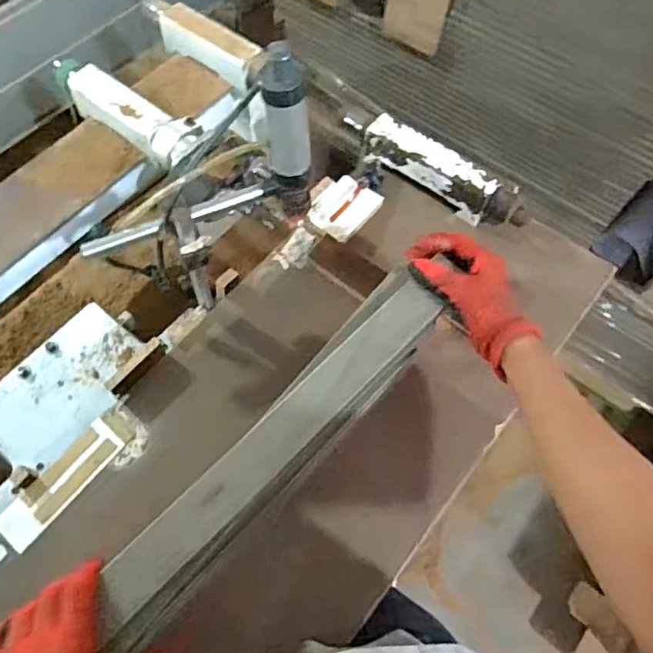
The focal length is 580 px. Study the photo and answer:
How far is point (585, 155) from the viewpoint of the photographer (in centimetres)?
120.5

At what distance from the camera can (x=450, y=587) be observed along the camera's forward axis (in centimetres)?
141.3

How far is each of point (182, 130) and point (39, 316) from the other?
459mm

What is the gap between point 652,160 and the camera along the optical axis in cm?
110.5

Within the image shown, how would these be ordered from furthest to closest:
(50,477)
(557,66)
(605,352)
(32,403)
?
(605,352) > (557,66) > (32,403) > (50,477)

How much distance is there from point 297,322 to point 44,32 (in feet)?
3.175

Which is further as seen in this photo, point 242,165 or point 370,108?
point 370,108

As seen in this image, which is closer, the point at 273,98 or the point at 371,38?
the point at 273,98

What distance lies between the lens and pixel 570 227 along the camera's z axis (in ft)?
4.253

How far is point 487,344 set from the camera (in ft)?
1.905

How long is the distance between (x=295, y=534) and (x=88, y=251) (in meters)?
0.394

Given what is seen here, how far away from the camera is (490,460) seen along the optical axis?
4.737 feet

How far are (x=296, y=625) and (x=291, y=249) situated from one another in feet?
1.542

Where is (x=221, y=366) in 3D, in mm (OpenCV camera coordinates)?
(-136, 50, 727)

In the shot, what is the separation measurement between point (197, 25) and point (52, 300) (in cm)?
56.2

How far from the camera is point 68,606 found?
435 millimetres

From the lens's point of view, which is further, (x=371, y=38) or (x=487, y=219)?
(x=371, y=38)

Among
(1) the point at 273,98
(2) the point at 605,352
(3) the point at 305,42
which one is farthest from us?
(2) the point at 605,352

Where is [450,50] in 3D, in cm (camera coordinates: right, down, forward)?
(24.7, -56.7, 120.5)

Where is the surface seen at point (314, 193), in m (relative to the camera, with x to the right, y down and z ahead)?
(-0.021, -0.197, 0.851)

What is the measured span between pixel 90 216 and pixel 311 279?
0.387 meters

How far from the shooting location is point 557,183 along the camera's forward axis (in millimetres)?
1279

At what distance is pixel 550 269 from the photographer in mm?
798
